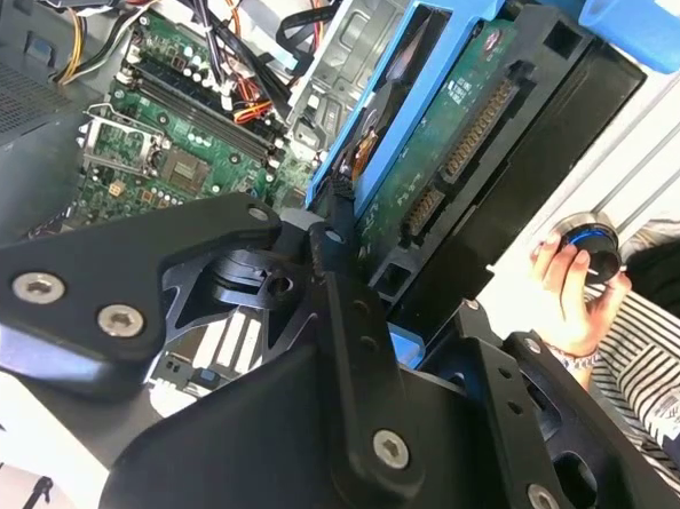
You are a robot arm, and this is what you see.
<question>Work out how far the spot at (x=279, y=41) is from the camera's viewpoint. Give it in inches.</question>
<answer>10.1in</answer>
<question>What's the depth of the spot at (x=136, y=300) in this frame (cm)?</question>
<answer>7.0cm</answer>
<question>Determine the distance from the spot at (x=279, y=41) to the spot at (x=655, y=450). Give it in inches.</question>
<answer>31.5in</answer>
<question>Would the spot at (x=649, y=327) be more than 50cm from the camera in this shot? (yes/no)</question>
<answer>yes</answer>
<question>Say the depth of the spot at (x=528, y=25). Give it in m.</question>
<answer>0.098m</answer>
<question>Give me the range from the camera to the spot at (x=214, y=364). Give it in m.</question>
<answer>0.469m</answer>
